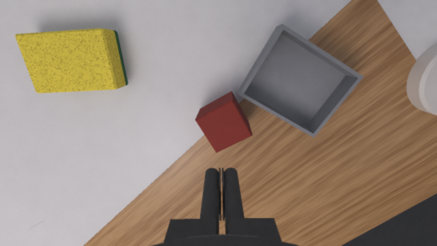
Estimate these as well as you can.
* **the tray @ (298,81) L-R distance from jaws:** right by 3.7 inches
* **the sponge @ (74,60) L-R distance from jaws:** left by 6.4 inches
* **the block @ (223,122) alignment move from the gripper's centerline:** right by 0.1 inches and up by 0.2 inches
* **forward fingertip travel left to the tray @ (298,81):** 5.7 inches
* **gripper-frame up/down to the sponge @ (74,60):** up by 2.8 inches
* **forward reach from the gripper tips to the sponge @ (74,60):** 4.9 inches
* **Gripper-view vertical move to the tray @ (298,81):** up
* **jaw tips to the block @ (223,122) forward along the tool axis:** 4.1 inches
